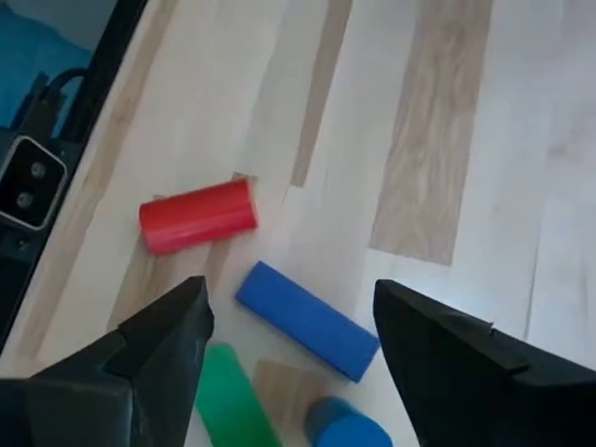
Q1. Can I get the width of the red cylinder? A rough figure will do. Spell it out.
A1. twenty-seven millimetres

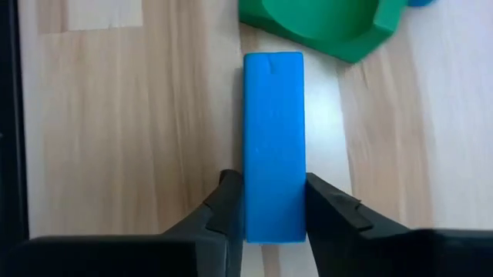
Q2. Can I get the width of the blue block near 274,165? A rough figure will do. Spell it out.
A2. twenty-four millimetres

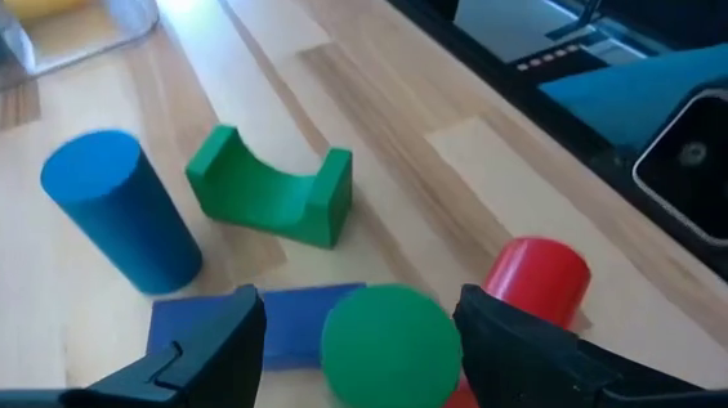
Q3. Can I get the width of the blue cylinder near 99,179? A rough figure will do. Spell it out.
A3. twenty-eight millimetres

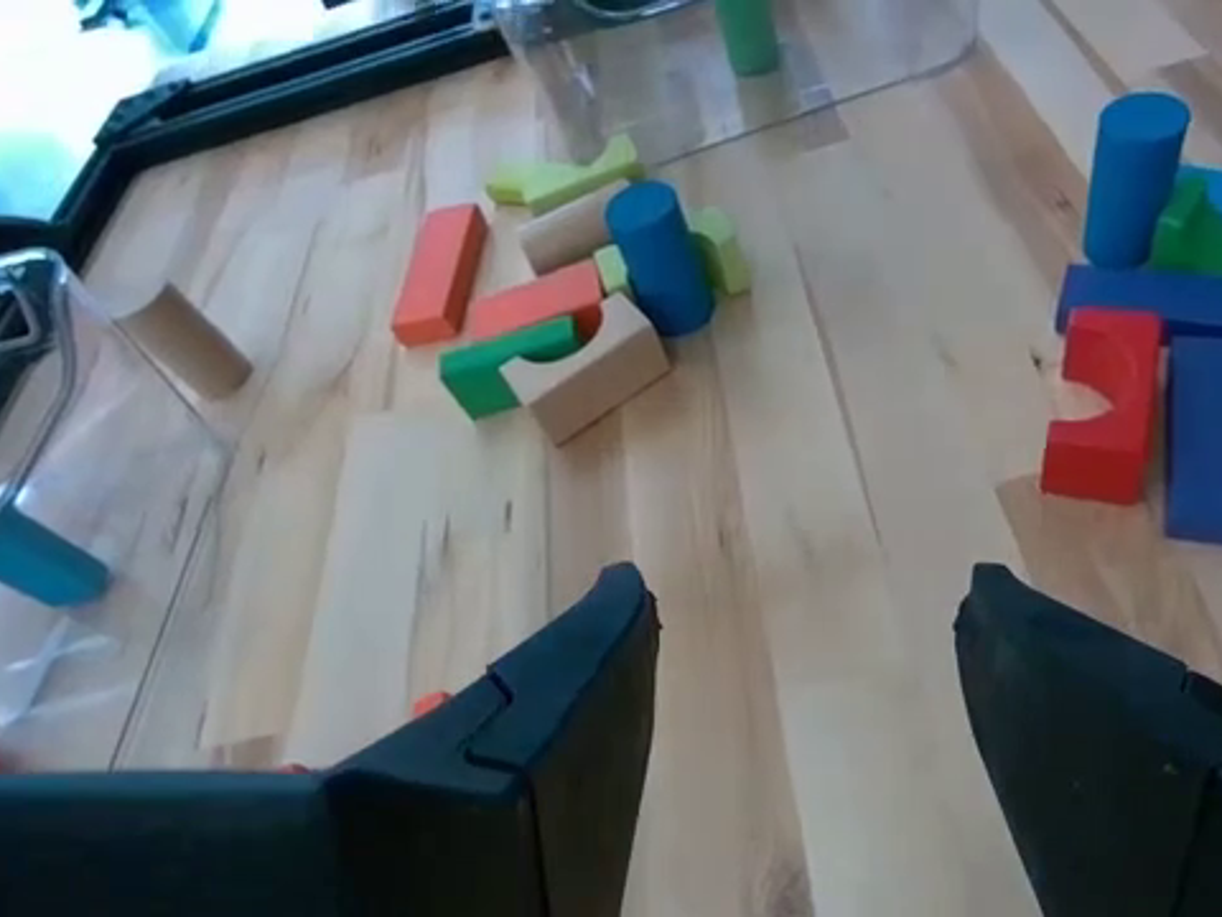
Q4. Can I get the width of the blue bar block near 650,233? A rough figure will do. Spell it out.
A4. twenty-nine millimetres

